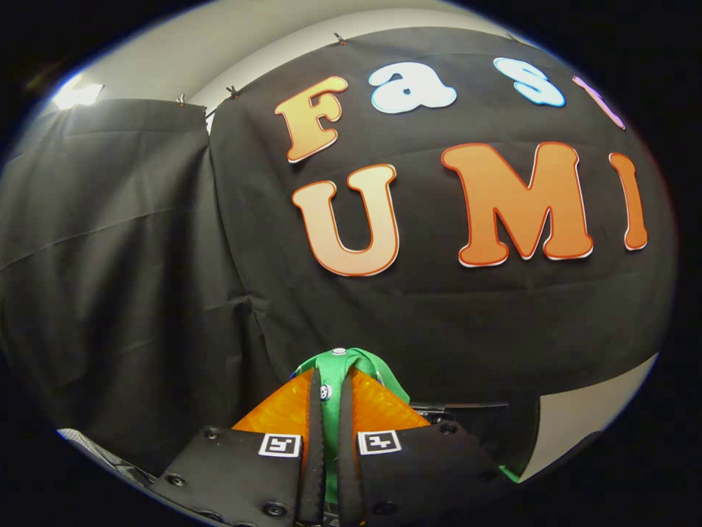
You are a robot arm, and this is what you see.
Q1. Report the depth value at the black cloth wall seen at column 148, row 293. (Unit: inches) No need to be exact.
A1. approximately 20 in

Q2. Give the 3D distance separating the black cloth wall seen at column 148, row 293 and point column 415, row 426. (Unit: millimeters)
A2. approximately 780 mm

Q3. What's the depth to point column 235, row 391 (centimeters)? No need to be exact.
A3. approximately 67 cm

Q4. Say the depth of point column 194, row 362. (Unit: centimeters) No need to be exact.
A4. approximately 60 cm

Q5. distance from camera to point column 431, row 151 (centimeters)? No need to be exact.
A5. approximately 50 cm

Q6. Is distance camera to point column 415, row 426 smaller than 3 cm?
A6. no

